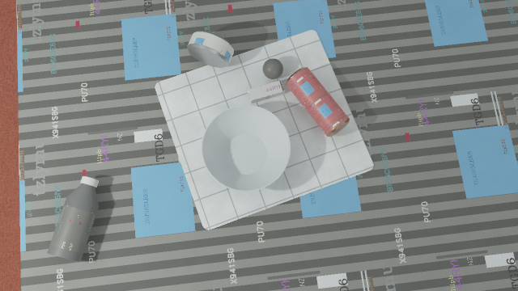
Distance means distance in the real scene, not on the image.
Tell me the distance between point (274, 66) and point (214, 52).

12 cm

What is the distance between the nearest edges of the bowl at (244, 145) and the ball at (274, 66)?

8 cm

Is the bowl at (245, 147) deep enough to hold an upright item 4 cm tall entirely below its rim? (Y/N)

Y

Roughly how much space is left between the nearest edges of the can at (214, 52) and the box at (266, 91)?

6 cm

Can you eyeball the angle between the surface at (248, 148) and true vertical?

90 deg

